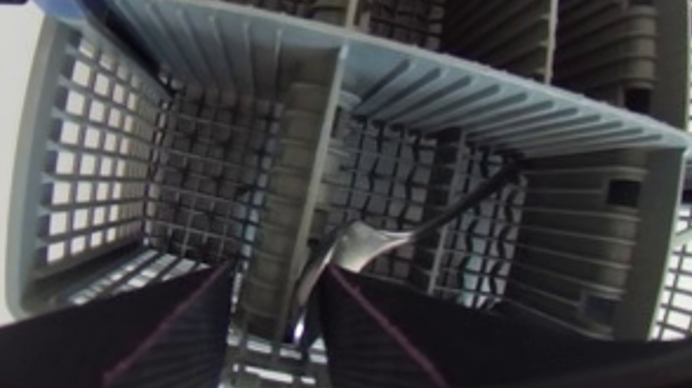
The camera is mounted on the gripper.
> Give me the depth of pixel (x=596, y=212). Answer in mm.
~159 mm
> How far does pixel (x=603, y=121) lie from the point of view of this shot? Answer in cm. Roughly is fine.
~13 cm
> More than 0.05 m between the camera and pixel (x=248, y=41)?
yes
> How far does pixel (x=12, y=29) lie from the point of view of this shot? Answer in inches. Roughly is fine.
~8 in
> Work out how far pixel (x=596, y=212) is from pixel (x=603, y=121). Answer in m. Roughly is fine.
~0.04 m
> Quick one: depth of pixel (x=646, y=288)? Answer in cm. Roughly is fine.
~14 cm
